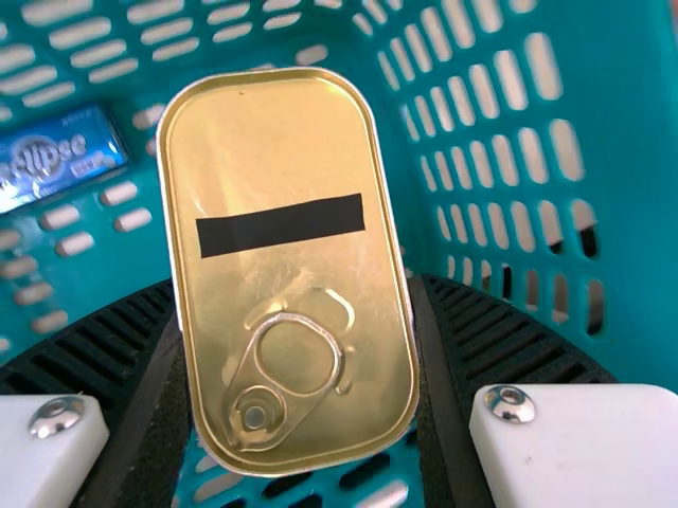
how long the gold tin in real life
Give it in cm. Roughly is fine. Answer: A ruler laid along the gold tin would read about 10cm.
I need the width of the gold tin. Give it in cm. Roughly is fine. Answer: To grasp the gold tin, the gripper must open about 6cm.
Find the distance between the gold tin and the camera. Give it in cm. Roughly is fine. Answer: The gold tin has a depth from the camera of 11cm.
